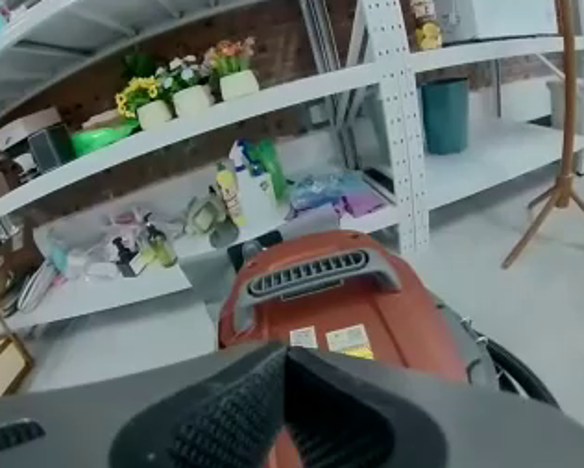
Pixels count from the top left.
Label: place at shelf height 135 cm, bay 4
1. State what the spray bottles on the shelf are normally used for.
They are normally used to spray liquids, such as cleaning products, onto surfaces.
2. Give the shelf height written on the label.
135 cm
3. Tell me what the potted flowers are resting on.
The potted flowers are on a white metal shelf.
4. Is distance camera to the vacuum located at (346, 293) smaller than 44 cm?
yes
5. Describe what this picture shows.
A gripper is in front of a red machine with a carrying handle, with white metal shelves behind it holding potted flowers, bottles and other household items.
